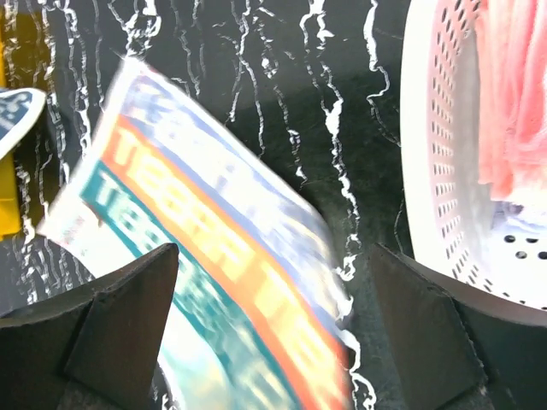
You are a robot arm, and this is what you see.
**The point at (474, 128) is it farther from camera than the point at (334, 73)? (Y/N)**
N

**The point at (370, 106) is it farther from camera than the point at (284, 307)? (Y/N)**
N

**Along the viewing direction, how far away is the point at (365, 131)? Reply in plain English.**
263 millimetres, roughly.

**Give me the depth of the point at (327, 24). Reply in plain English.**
Roughly 272 millimetres from the viewpoint.

